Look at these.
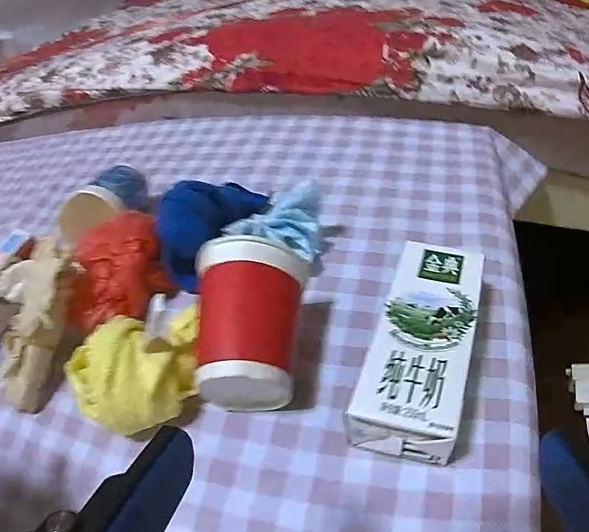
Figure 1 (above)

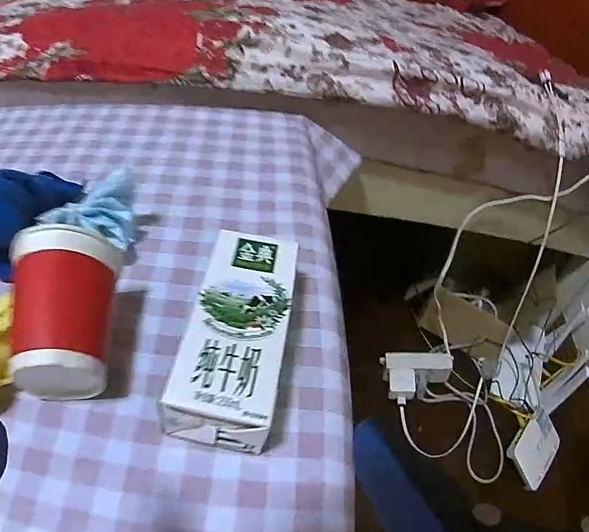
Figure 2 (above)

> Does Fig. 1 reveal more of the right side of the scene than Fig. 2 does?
No.
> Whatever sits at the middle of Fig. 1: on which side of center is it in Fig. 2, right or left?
Left.
